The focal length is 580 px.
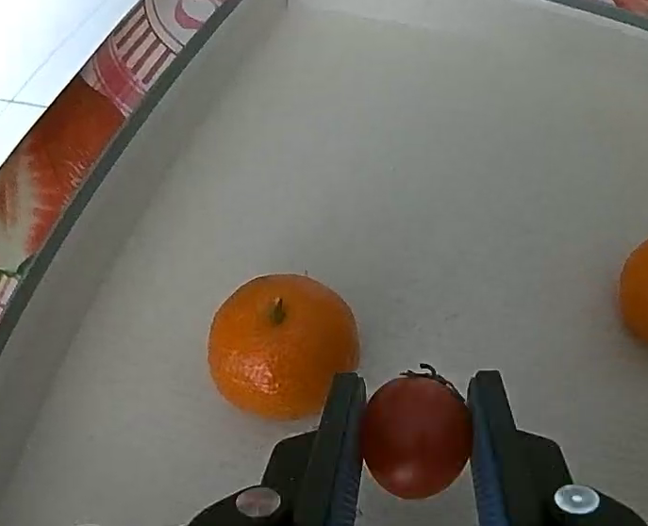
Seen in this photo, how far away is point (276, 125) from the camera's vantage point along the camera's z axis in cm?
21.7

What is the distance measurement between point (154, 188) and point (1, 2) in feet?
5.21

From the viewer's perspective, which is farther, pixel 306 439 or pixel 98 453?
pixel 98 453

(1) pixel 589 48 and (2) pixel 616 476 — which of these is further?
(1) pixel 589 48

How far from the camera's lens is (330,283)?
177mm

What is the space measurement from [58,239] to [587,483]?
0.528 ft

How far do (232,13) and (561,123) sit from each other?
0.14 m

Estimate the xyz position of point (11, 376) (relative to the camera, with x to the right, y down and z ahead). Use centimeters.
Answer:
(-8.5, 3.0, 13.8)

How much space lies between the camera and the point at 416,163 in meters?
0.21

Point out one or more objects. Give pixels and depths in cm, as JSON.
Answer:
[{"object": "small red tomato", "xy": [413, 437], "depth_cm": 10.5}, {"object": "white tray", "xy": [493, 129], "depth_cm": 21.6}]

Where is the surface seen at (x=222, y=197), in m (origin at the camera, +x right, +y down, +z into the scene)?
(-0.036, -0.022, 0.198)

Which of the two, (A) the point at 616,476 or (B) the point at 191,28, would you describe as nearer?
(A) the point at 616,476

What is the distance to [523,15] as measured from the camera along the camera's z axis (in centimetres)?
23.7

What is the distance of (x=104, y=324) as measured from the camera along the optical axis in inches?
6.69

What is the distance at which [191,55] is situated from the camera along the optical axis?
198 mm

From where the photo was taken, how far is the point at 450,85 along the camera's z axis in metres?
0.23

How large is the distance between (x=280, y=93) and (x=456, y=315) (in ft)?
0.39

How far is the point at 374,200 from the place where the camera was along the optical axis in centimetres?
19.6
